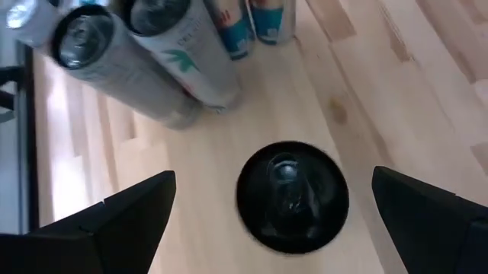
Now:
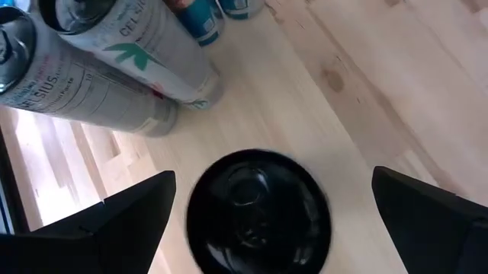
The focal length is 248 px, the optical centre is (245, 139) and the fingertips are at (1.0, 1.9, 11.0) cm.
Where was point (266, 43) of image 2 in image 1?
[287, 69]
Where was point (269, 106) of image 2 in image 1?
[278, 124]
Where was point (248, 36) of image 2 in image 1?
[272, 60]
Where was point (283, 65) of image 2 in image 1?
[297, 90]
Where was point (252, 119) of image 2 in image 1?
[260, 132]
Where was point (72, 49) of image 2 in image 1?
[137, 46]
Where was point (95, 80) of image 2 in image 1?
[145, 72]
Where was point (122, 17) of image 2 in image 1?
[182, 31]
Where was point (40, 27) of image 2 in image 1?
[118, 25]
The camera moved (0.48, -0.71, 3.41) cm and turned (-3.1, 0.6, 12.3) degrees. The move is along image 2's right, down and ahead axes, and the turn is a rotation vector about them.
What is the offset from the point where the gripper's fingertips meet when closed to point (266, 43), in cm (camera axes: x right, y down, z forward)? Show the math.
Match in image 1: (287, 69)
Lens distortion: small
With the camera's turn undone = (287, 69) rotated by (3.1, -0.6, -12.3) degrees = (268, 47)
Shift in y = 47 - 43 = 4 px, too small to triangulate
Depth ≈ 26.6 cm
Right of the camera = (x - centre x) · depth / focal length = (266 - 245) · 26.6 / 248 = 2.3 cm
Down from the camera = (y - centre y) · depth / focal length = (43 - 139) · 26.6 / 248 = -10.3 cm
From the fingertips = (right, down, depth) - fingertips = (2.3, -10.3, 26.6) - (1.0, 1.9, 11.0) = (1.3, -12.2, 15.6) cm
Would the fingertips close on that exact spot? no
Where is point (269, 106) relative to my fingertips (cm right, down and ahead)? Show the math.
Match in image 1: (278, 124)
Lens distortion: small
With the camera's turn undone = (278, 124) rotated by (3.1, -0.6, -12.3) degrees = (270, 104)
Shift in y = 104 - 106 = -2 px, too small to triangulate
Depth ≈ 25.5 cm
Right of the camera = (x - centre x) · depth / focal length = (269 - 245) · 25.5 / 248 = 2.5 cm
Down from the camera = (y - centre y) · depth / focal length = (106 - 139) · 25.5 / 248 = -3.4 cm
From the fingertips = (right, down, depth) - fingertips = (2.5, -3.4, 25.5) - (1.0, 1.9, 11.0) = (1.5, -5.3, 14.5) cm
Would the fingertips close on that exact spot? no
